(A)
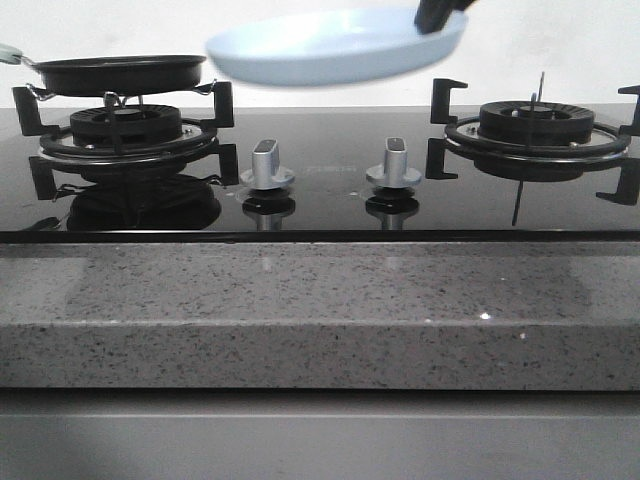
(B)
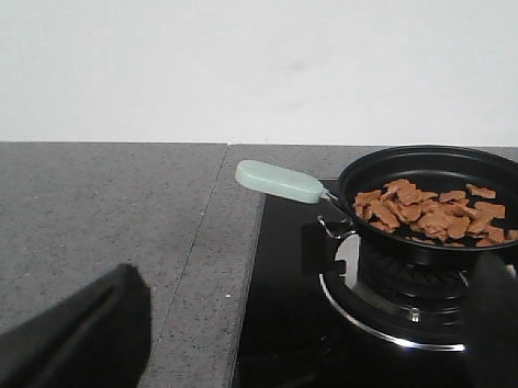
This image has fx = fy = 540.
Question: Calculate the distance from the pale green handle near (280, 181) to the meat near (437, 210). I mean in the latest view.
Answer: As the crow flies, the pale green handle near (280, 181) to the meat near (437, 210) is 0.128 m.

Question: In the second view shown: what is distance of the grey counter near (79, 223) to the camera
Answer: Looking through the camera, the grey counter near (79, 223) is about 0.541 m away.

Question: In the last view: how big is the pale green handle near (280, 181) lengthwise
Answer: Taking its longest dimension, the pale green handle near (280, 181) measures about 0.067 m.

